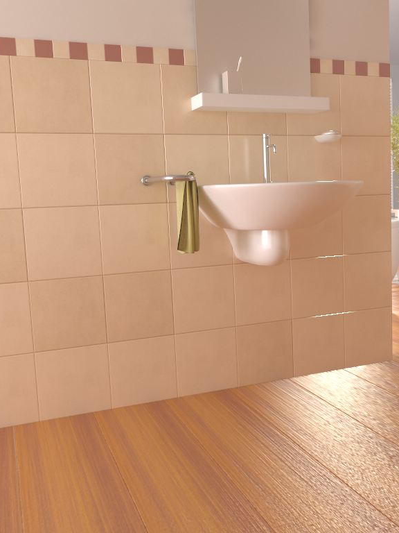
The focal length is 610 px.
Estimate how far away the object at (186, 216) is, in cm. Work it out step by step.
Endpoints: (187, 181), (189, 253)
Physical span ~ 27.1 cm
Span in pixels = sqrt((189 - 187)**2 + (253 - 181)**2) = 72 px
Depth = focal length * physical span / span in pixels = 610 * 27.1 / 72 = 229.6 cm
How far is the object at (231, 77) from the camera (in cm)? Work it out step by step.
Endpoints: (241, 56), (241, 93)
Physical span ~ 14.4 cm
Span in pixels = 93 - 56 = 37 px
Depth = focal length * physical span / span in pixels = 610 * 14.4 / 37 = 237.4 cm
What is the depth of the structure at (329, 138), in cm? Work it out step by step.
Endpoints: (314, 136), (341, 136)
Physical span ~ 11.8 cm
Span in pixels = 341 - 314 = 27 px
Depth = focal length * physical span / span in pixels = 610 * 11.8 / 27 = 266.6 cm
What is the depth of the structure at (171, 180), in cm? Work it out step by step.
Endpoints: (141, 180), (195, 179)
Physical span ~ 20.1 cm
Span in pixels = sqrt((195 - 141)**2 + (180 - 179)**2) = 54 px
Depth = focal length * physical span / span in pixels = 610 * 20.1 / 54 = 227.1 cm
